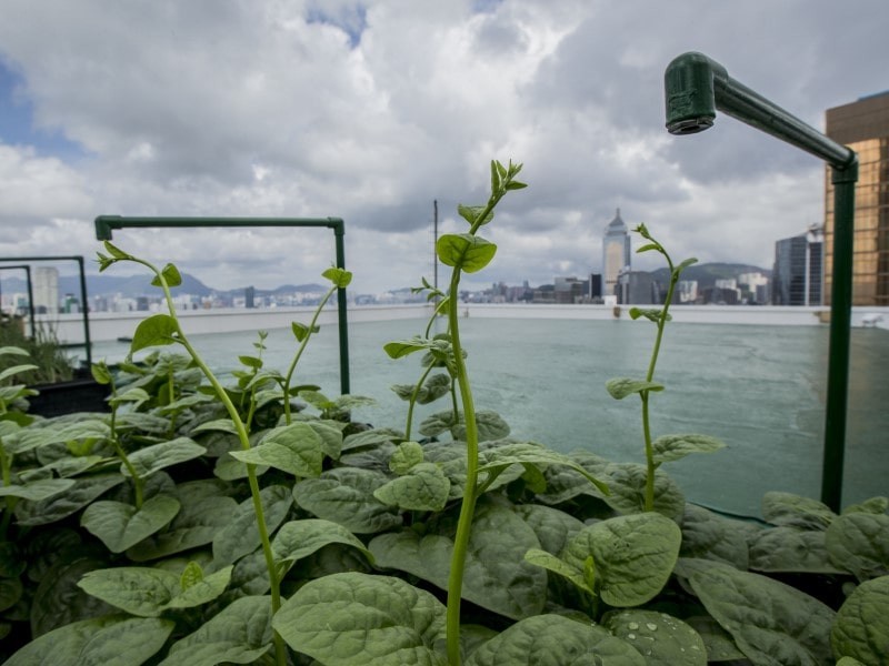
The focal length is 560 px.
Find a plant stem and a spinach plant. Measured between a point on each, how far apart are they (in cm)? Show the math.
Plant stem: at (648, 379), depth ≈ 60.2 cm
Spinach plant: at (650, 386), depth ≈ 55.9 cm
Difference in the image plane ≈ 1.4 cm
Depth difference = 60.2 - 55.9 = 4.3 cm
Straight-line distance = sqrt(difference in the image plane^2 + depth difference^2) = sqrt(1.4^2 + 4.3^2) = 4.5 cm
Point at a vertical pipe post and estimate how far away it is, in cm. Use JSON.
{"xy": [838, 336], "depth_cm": 75.6}
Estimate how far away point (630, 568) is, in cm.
45.7
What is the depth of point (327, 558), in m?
0.549
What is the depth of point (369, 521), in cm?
58.3
